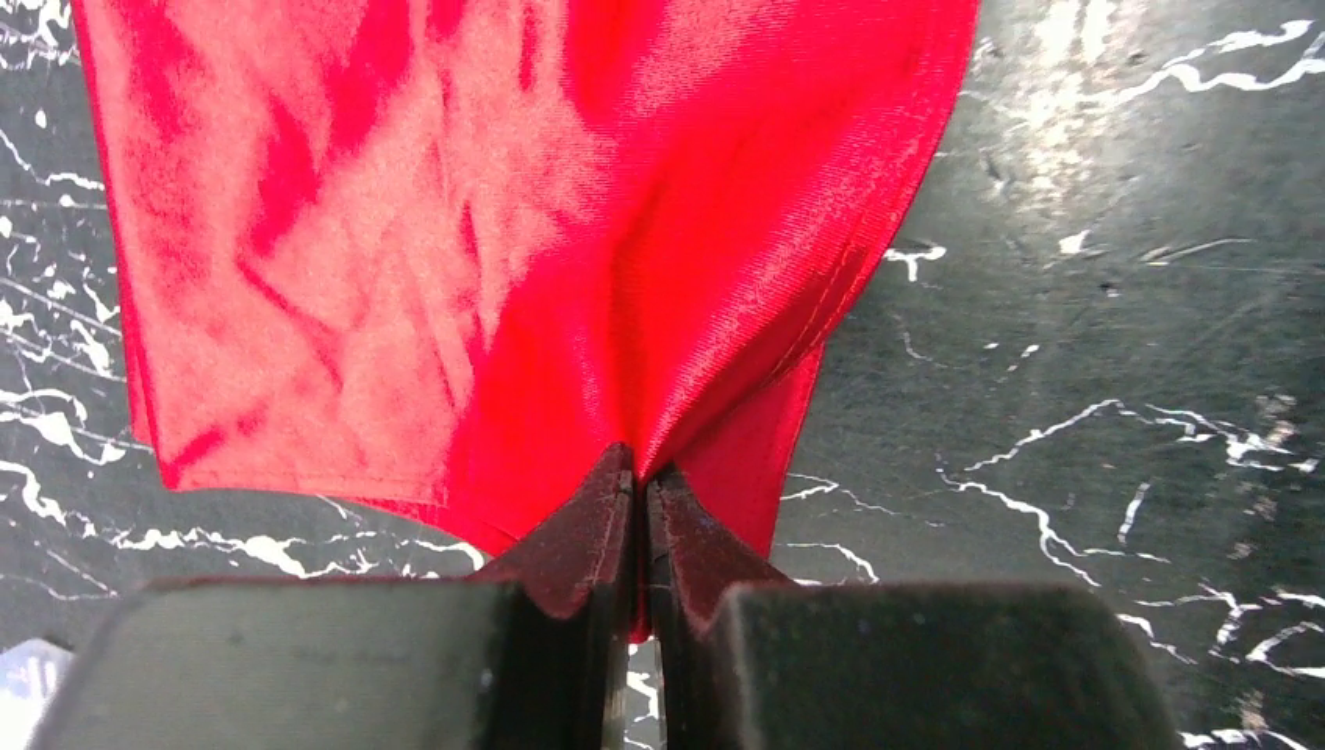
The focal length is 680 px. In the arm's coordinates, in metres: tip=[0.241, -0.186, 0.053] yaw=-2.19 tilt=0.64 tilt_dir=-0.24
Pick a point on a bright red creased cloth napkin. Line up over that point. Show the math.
Bright red creased cloth napkin: pixel (508, 222)
Where the gripper would land: (678, 408)
Offset right in the image ≈ -0.046 m
Offset up in the image ≈ 0.049 m
Image right, in the arm's axes = (cos(yaw), sin(yaw)) = (cos(-2.19), sin(-2.19)) = (-0.580, -0.814)
Image up, in the arm's axes = (-sin(yaw), cos(yaw)) = (0.814, -0.580)
Move = offset right × image right + offset up × image up = -0.046 × (-0.580, -0.814) + 0.049 × (0.814, -0.580) = (0.067, 0.009) m
New position = tip + move = (0.241, -0.186) + (0.067, 0.009) = (0.308, -0.177) m
Distance to move = √(0.067² + 0.009²) = 0.068 m
Lined up before the move (within 0.02 m)? 0.068 ≥ 0.02, so no
